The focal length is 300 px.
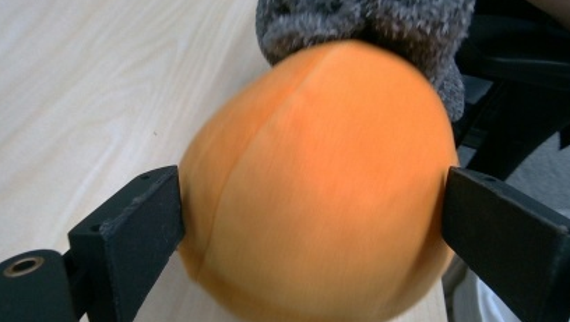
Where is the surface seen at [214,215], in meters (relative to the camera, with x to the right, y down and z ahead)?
(-0.021, 0.016, 0.089)

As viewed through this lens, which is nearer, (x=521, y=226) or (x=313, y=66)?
(x=521, y=226)

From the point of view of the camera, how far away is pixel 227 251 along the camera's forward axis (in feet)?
0.29

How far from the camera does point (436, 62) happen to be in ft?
0.41

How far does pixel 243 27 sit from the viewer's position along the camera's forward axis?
1.041 feet

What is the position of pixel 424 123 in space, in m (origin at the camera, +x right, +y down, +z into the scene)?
(0.045, -0.012, 0.098)

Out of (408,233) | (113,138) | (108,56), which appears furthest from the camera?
(108,56)

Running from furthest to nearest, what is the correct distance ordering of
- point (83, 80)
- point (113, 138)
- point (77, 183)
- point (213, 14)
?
point (213, 14), point (83, 80), point (113, 138), point (77, 183)

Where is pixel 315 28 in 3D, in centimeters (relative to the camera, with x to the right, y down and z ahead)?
(1.3, -5.6, 12.9)

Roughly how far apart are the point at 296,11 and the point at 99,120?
0.527 ft

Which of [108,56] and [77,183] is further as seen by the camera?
[108,56]

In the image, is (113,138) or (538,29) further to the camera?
(538,29)

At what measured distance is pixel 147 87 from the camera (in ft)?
0.79

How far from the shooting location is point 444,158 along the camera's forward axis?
10.1 centimetres

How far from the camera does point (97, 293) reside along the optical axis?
0.06 m

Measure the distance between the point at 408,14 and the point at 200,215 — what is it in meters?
0.10

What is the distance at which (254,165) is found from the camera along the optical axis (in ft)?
0.30

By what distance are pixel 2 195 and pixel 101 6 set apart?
212 millimetres

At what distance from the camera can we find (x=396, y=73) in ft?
0.37

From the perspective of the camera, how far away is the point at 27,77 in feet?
0.73

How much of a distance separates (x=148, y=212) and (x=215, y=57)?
9.13 inches

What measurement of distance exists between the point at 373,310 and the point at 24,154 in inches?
8.59
